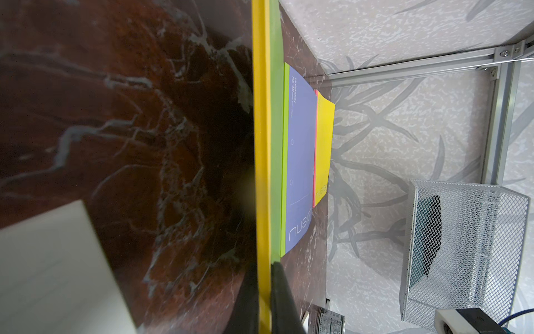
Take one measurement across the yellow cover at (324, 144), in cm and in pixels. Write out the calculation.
Physical size ≈ 21.0 cm
Edge pixels: (323, 196), (325, 98)
Apparent size = √((325 − 323)² + (196 − 98)²) = 98 px
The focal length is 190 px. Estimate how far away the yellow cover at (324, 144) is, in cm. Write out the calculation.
Distance from the camera = focal length × physical size / apparent size = 190 × 21.0 / 98 = 40.7 cm
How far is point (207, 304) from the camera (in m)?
0.125
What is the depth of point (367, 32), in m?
0.355
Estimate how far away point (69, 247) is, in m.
0.062
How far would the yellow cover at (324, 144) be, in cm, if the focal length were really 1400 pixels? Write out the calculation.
Distance from the camera = focal length × physical size / apparent size = 1400 × 21.0 / 98 = 300.0 cm
